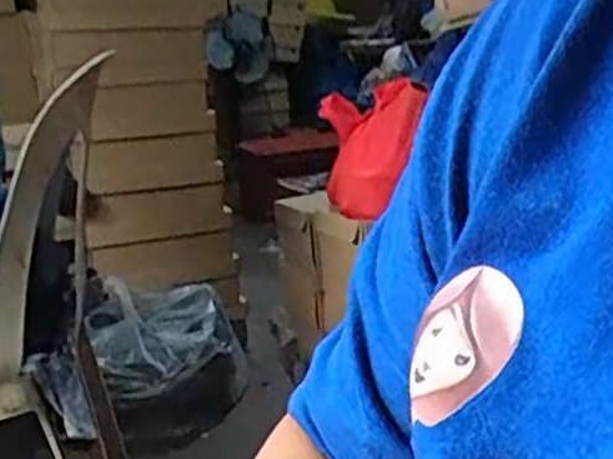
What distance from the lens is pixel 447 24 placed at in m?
1.425

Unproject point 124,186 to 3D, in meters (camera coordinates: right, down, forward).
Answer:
(-0.417, -0.099, 1.922)

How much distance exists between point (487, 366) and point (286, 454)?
0.162 meters

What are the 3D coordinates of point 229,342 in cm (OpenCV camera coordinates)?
(-16.4, 24.0, 177.4)

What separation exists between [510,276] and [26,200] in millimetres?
788

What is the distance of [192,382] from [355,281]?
4.699 ft

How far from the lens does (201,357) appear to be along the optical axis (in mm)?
1713

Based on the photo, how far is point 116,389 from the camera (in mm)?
1625

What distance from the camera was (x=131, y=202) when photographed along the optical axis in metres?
1.926

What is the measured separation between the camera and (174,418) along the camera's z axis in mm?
1637

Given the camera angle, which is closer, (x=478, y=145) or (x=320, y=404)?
(x=478, y=145)

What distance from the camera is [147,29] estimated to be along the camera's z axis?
1.905 meters

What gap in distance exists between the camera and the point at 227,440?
5.625ft

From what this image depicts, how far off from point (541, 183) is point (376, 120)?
0.956m

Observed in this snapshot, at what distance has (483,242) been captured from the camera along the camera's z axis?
221 mm

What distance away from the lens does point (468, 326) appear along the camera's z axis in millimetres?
216

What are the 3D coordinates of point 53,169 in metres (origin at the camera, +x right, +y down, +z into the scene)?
(-0.285, -0.068, 0.945)

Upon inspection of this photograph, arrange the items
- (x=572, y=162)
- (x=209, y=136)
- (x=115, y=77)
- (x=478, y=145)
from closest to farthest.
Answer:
(x=572, y=162) < (x=478, y=145) < (x=115, y=77) < (x=209, y=136)

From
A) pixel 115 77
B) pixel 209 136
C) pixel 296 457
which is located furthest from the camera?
pixel 209 136

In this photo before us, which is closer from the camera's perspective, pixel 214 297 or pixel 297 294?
pixel 297 294

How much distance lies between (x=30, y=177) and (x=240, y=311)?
122.3 cm

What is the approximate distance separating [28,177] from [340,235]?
1.662ft

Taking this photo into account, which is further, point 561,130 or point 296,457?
point 296,457
